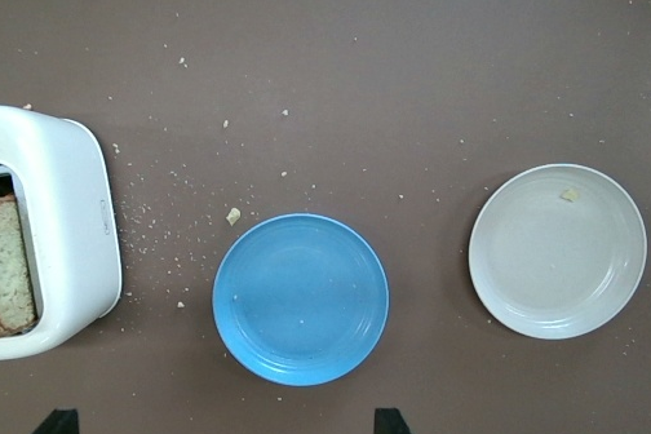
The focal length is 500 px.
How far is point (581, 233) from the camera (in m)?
0.552
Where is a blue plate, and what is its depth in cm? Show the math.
Location: (300, 292)
Edge pixels: (213, 300), (388, 300)
Span in pixels = 388 - 213 = 175 px
True span ≈ 19.7 cm
Distance = focal length · true span / span in pixels = 500 · 19.7 / 175 = 56.3 cm
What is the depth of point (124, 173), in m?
0.576
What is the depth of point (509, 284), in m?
0.570
